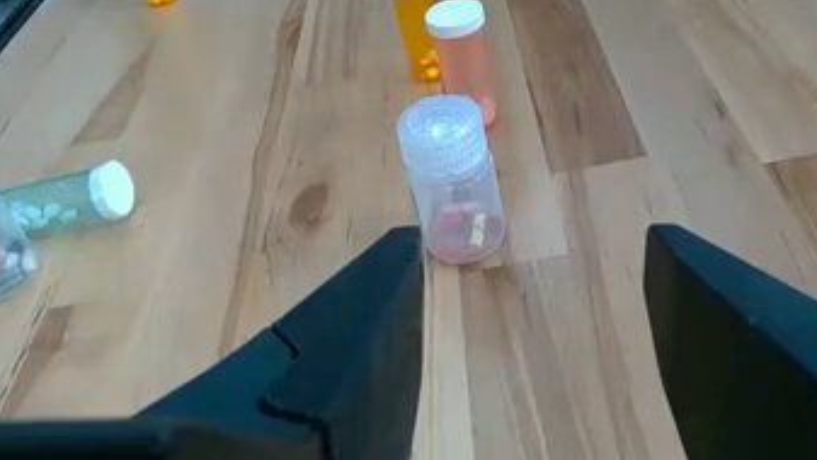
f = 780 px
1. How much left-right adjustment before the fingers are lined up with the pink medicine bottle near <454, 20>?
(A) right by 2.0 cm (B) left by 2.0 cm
(B)
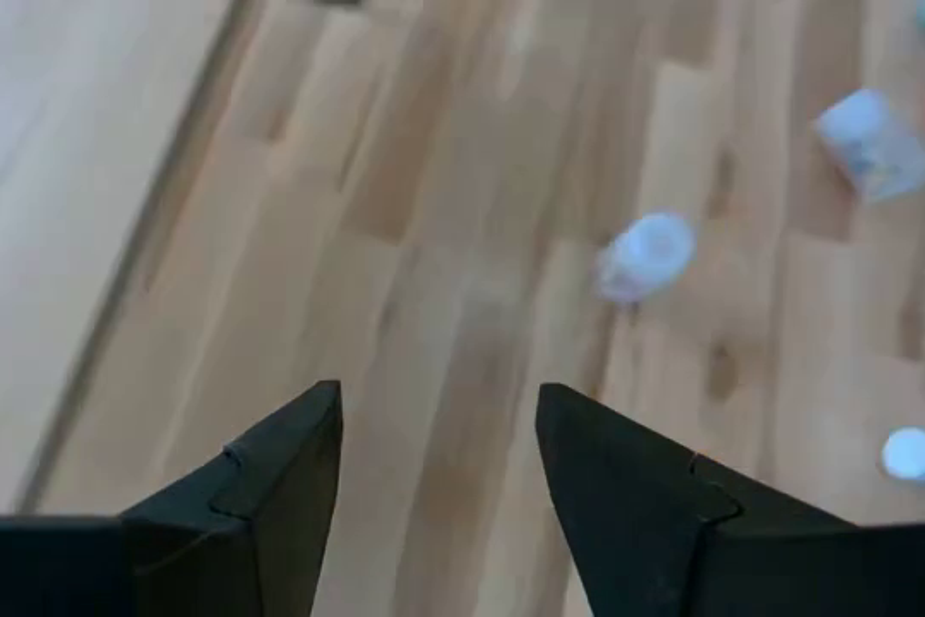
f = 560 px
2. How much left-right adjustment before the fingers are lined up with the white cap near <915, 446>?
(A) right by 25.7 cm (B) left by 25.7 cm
(A)
